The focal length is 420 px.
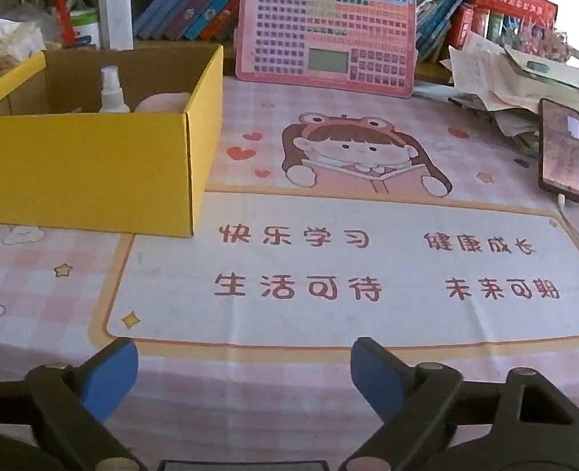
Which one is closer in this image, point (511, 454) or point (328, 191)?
point (511, 454)

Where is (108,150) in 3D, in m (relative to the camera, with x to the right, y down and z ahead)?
(-0.141, -0.067, 0.311)

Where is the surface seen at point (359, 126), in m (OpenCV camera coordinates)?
(0.103, -0.157, 0.603)

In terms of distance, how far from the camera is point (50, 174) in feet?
1.06

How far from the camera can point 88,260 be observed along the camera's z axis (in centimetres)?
33.6

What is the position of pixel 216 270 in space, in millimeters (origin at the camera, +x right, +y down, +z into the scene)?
(-59, 29, 346)

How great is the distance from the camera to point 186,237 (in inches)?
14.67

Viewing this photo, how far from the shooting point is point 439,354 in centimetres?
30.4

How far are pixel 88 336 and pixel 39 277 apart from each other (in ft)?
0.27

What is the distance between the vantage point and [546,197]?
0.52 metres

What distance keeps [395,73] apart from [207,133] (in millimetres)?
450

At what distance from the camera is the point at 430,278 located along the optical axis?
0.37m

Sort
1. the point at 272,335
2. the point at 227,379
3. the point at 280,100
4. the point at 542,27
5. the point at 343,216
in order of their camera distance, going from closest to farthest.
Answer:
the point at 227,379 < the point at 272,335 < the point at 343,216 < the point at 280,100 < the point at 542,27

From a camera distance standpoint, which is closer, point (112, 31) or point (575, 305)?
point (575, 305)

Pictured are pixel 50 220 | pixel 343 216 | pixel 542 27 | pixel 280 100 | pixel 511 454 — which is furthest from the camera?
pixel 542 27

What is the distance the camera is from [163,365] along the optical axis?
0.27 metres

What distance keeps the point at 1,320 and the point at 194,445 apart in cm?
17.8

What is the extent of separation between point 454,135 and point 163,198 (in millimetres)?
482

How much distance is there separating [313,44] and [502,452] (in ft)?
2.42

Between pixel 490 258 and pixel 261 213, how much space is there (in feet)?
0.78

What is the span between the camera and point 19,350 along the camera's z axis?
26.0cm

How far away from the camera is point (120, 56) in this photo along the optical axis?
45.9cm
